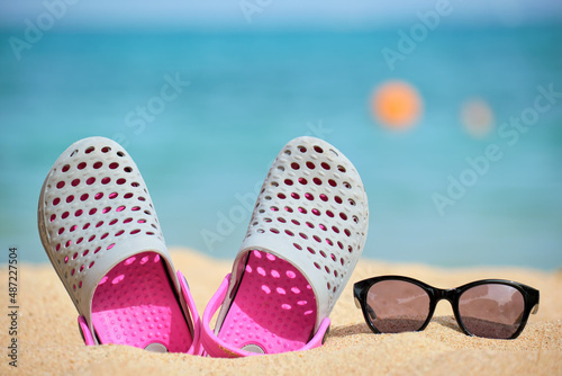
Query: width of the sunglass lens @ [397, 306]? Reply in plain English.
Result: The true width of the sunglass lens @ [397, 306] is 49 mm.
Query: What would a ruler say the black sunglasses frame @ [447, 296] is, lengthwise? Reply in plain English.
Result: The true length of the black sunglasses frame @ [447, 296], not its pixel size, is 143 mm.
